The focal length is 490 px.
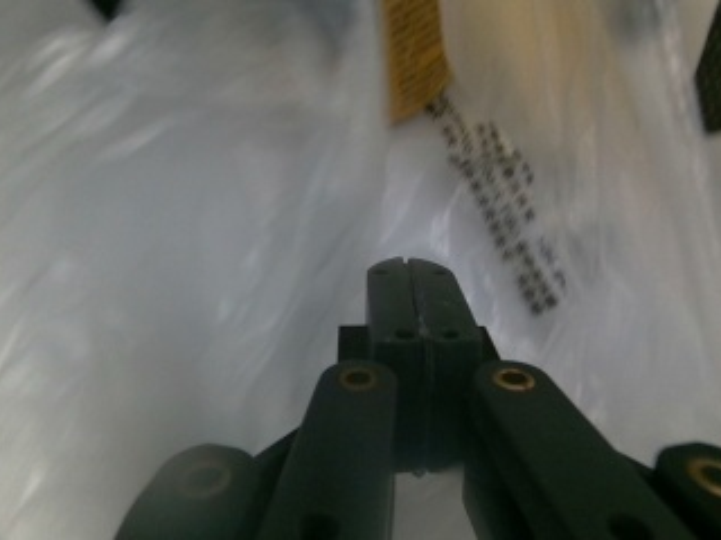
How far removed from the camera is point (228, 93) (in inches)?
6.94

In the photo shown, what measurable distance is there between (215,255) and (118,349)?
4.8 centimetres

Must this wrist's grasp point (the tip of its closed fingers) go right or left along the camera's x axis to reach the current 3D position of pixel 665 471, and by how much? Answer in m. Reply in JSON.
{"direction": "right", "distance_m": 0.026}

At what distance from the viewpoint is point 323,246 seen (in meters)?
0.17

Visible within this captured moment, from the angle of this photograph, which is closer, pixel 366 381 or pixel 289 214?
pixel 366 381

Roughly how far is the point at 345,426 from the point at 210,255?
0.410ft

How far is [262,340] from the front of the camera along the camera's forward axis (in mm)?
168

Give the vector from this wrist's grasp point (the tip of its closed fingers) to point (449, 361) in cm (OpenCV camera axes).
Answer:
(0.5, 0.8, -3.3)

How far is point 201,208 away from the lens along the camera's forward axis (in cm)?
17.4

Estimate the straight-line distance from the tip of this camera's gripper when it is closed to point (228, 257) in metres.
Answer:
0.08

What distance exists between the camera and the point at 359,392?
6.9 cm

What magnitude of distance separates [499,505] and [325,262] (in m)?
0.12

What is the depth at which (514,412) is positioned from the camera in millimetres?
63

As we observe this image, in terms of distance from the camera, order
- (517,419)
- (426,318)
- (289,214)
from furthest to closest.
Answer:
(289,214) → (426,318) → (517,419)

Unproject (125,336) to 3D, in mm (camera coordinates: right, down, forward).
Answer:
(-84, 24, 174)

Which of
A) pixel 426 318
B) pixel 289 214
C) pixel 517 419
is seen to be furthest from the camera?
pixel 289 214

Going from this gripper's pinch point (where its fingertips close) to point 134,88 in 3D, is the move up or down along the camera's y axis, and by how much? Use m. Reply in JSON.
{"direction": "up", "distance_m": 0.074}

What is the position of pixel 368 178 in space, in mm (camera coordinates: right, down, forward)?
(3, -30, 163)

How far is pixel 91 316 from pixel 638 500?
0.590ft

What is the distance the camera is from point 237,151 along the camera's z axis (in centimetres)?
17.4

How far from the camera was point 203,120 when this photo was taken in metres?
0.18

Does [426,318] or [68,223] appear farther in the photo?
[68,223]

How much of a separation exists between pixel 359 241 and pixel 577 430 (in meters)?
0.12

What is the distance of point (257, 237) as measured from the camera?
0.564 ft

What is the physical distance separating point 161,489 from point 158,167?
0.482ft

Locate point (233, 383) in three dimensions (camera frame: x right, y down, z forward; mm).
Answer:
(-43, 38, 165)
